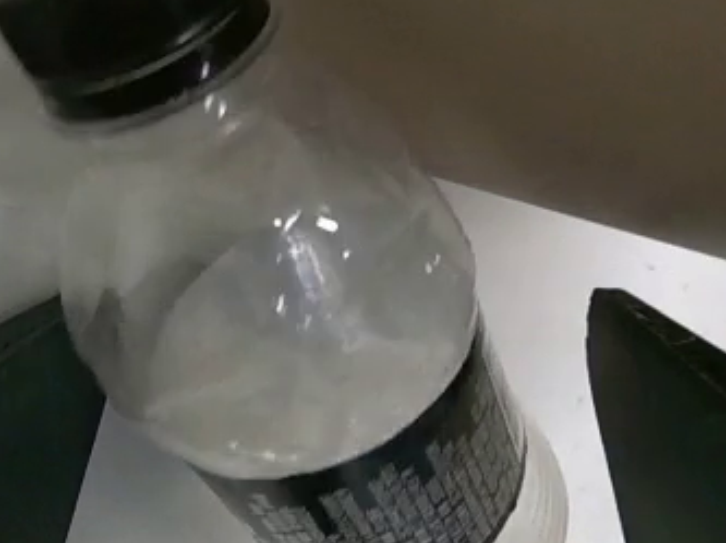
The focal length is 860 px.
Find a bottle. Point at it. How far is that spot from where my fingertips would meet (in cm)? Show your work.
Where the fingertips would meet: pixel (345, 305), depth ≈ 14.9 cm
Bottle: pixel (273, 310), depth ≈ 10.5 cm
Ahead = object depth − fingertip depth = 10.5 − 14.9 = -4.4 cm
Right of the fingertips ≈ -0.7 cm
Down from the fingertips ≈ -0.4 cm
Straight-line distance = √(ahead² + right² + down²) = √((-4.4)² + (-0.7)² + (-0.4)²) = 4.5 cm
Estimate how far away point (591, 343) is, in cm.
14.5
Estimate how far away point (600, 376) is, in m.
0.138
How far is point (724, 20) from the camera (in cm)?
8.8
